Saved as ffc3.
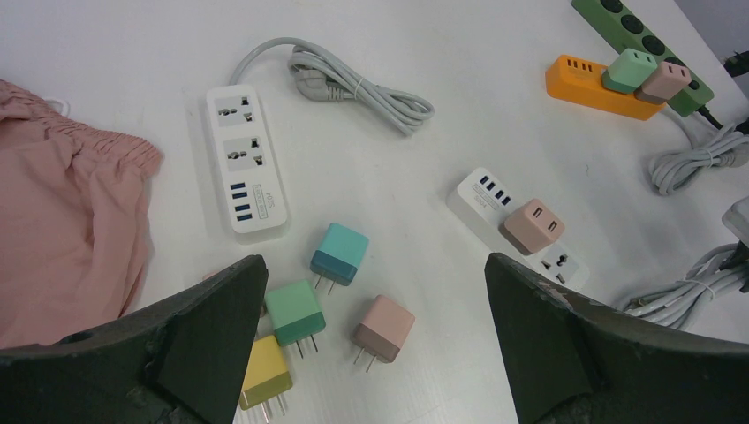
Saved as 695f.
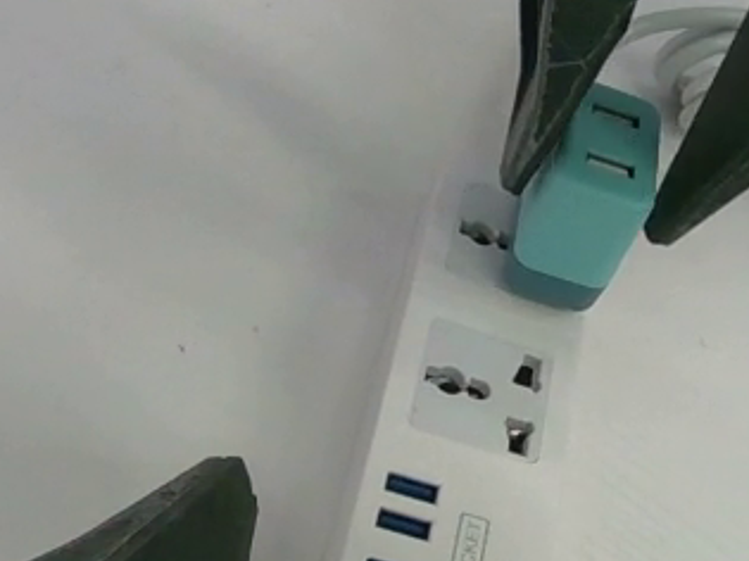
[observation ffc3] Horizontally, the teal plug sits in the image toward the right.
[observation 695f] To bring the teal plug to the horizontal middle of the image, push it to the left.
